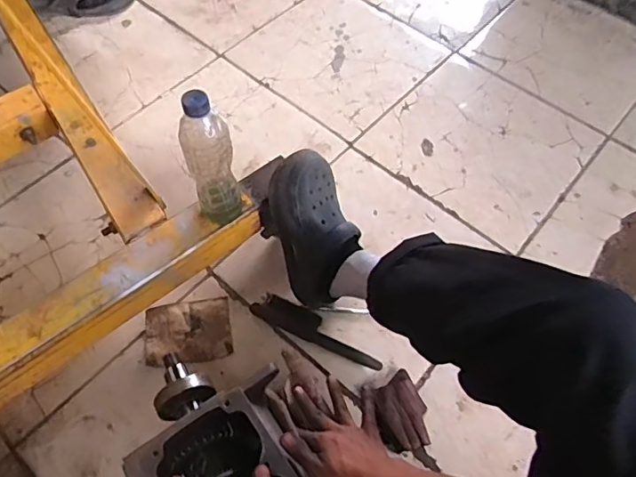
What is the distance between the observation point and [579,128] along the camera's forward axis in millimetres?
1128

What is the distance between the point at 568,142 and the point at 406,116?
35.2cm

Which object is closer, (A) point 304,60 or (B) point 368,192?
(B) point 368,192

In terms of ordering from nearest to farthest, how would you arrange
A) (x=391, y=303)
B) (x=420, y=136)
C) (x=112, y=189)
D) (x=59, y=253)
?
1. (x=391, y=303)
2. (x=112, y=189)
3. (x=59, y=253)
4. (x=420, y=136)

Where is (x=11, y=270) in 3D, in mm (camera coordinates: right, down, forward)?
(-548, 58, 920)

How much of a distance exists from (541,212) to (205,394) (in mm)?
724

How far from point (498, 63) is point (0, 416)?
123.4 cm

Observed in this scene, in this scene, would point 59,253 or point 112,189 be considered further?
point 59,253

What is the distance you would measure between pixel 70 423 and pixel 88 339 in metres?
0.165

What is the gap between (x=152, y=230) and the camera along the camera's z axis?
78.7 centimetres

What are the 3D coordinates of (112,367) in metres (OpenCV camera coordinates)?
(-0.333, 0.208, 0.835)

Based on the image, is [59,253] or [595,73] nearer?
[59,253]

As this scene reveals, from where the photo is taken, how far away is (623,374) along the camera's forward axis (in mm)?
447

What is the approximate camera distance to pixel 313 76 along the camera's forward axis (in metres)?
1.188

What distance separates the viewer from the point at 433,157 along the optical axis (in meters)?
1.075

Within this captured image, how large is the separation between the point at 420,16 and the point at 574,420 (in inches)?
43.40

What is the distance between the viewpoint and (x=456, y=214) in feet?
3.317

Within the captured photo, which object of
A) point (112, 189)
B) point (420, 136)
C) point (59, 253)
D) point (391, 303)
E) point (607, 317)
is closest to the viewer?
point (607, 317)

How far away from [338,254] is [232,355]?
0.248 m

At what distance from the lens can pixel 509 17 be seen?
4.278 feet

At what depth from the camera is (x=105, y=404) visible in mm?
810

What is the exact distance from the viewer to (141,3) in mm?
1295

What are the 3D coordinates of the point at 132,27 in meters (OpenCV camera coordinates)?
(-0.449, -0.510, 1.244)
